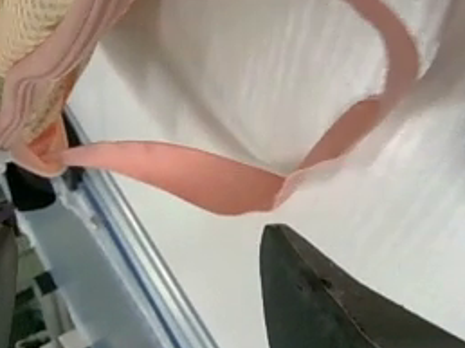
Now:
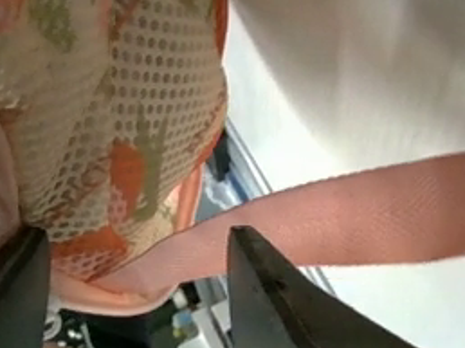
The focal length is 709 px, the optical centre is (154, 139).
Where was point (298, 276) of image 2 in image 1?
on the gripper
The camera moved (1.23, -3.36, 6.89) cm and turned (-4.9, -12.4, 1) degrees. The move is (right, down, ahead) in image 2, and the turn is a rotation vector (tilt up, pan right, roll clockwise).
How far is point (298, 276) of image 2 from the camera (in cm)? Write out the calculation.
Same point in image 1: it moves with the camera, so can't triangulate
Depth by eye ~ 11.1 cm
